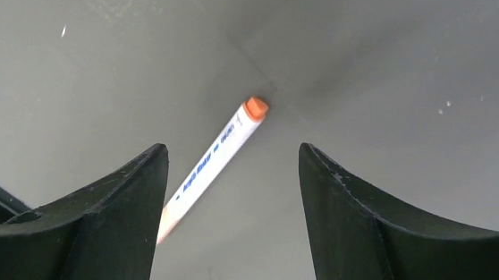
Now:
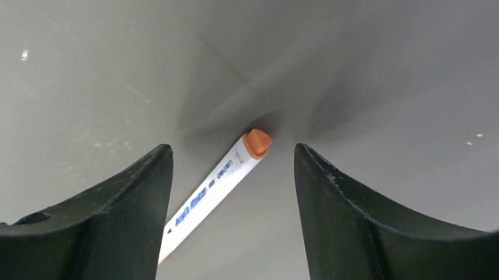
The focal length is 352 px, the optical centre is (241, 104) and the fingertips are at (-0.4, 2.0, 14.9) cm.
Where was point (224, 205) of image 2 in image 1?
[227, 173]
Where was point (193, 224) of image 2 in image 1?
[198, 191]
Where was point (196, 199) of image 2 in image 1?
[202, 165]
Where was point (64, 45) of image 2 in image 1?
[97, 22]
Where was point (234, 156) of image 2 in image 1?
[235, 120]
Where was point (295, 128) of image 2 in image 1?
[289, 96]
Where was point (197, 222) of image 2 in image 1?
[202, 189]
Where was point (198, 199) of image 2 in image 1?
[203, 164]
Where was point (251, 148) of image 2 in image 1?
[251, 113]
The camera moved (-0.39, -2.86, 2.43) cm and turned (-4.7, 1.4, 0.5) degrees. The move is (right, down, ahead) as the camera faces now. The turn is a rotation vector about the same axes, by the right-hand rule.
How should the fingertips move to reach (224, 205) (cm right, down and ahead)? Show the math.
Same point in image 1: (227, 173)
Lens distortion: small
Without the rotation = (227, 173) rotated by (4.7, -1.4, -0.5) degrees = (219, 144)
Parallax in y = 144 - 205 = -61 px
Pixels from centre = 144 - 104 = 40 px
Depth = (focal length × move down - pixels from centre × move ahead) / parallax = (352 × (-2.86) - 40 × 2.43) / (-61) = (-1006.72 - 97.2) / (-61) = -1103.92 / (-61) = 18.1 cm
Right of the camera = (x - centre x) × depth / focal length = (224 - 241) × 18.1 / 352 = -0.9 cm
Down from the camera = (y - centre y) × depth / focal length = (205 - 104) × 18.1 / 352 = 5.2 cm
From the fingertips = (right, down, depth) - fingertips = (-0.9, 5.2, 18.1) - (-0.4, 2.0, 14.9) = (-0.5, 3.2, 3.2) cm
Between the fingers? no
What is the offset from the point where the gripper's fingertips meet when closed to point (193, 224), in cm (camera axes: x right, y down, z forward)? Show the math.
Same point in image 1: (198, 191)
Lens distortion: small
Without the rotation = (198, 191) rotated by (4.7, -1.4, -0.5) degrees = (191, 162)
Parallax in y = 162 - 224 = -62 px
Pixels from centre = 162 - 104 = 58 px
Depth = (focal length × move down - pixels from centre × move ahead) / parallax = (352 × (-2.86) - 58 × 2.43) / (-62) = (-1006.72 - 140.94) / (-62) = -1147.66 / (-62) = 18.5 cm
Right of the camera = (x - centre x) × depth / focal length = (193 - 241) × 18.5 / 352 = -2.5 cm
Down from the camera = (y - centre y) × depth / focal length = (224 - 104) × 18.5 / 352 = 6.3 cm
From the fingertips = (right, down, depth) - fingertips = (-2.5, 6.3, 18.5) - (-0.4, 2.0, 14.9) = (-2.1, 4.3, 3.6) cm
Between the fingers? no
